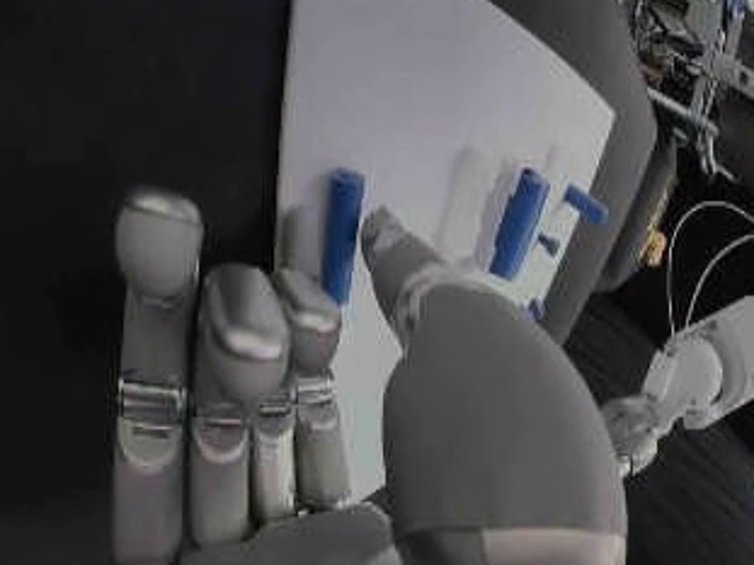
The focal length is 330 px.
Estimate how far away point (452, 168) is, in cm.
17.8
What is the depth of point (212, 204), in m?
0.120
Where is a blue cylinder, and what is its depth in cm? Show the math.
Pixel: (520, 221)
Edges: (499, 276), (537, 176)
Size in the image = sqrt((537 - 499)^2 + (276 - 176)^2) = 107 px
Real size ≈ 6.3 cm
Depth = focal length * real size / size in the image = 330 * 6.3 / 107 = 19.4 cm
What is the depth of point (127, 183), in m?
0.099
